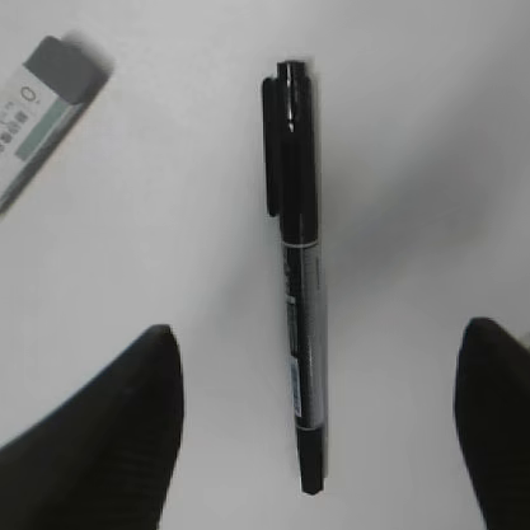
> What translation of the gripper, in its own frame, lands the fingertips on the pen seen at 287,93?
left 0.007 meters, then up 0.042 meters, then forward 0.060 meters
